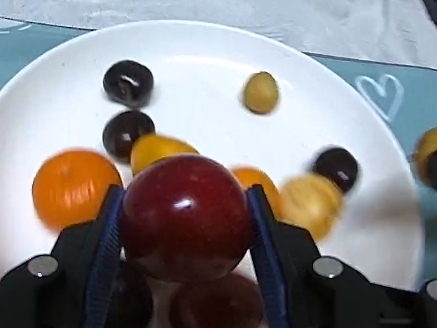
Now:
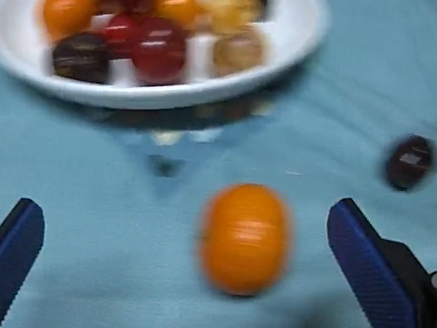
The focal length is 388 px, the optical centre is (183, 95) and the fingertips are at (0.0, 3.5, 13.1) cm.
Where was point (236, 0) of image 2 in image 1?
[324, 210]
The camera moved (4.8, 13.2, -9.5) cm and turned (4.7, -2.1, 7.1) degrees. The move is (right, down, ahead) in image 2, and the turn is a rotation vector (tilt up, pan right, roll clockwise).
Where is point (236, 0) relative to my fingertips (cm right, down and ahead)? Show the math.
Match in image 1: (324, 210)
Lens distortion: large, but it has little effect on this depth
With the camera's turn undone = (324, 210) rotated by (-4.7, 2.1, -7.1) degrees = (360, 227)
Parallax in y = 227 - 0 = 227 px
Pixels from centre = 227 - 95 = 132 px
Depth = (focal length * move down - pixels from centre * move ahead) / parallax = (388 * 13.2 - 132 * (-9.5)) / 227 = (5121.6 - (-1254)) / 227 = 6375.6 / 227 = 28.1 cm
Right of the camera = (x - centre x) * depth / focal length = (236 - 183) * 28.1 / 388 = 3.8 cm
Down from the camera = (y - centre y) * depth / focal length = (0 - 95) * 28.1 / 388 = -6.9 cm
Offset = (right, down, depth) - fingertips = (3.8, -6.9, 28.1) - (0.0, 3.5, 13.1) = (3.8, -10.4, 15.0) cm
Between the fingers? no
